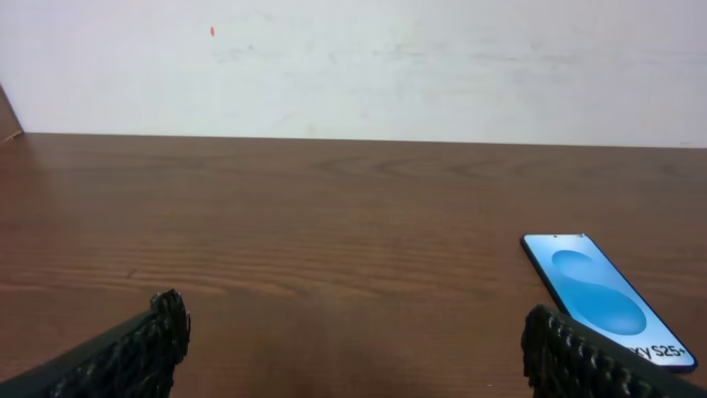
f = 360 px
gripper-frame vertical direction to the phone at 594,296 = down
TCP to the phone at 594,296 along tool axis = 17.5 centimetres
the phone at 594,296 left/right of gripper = right
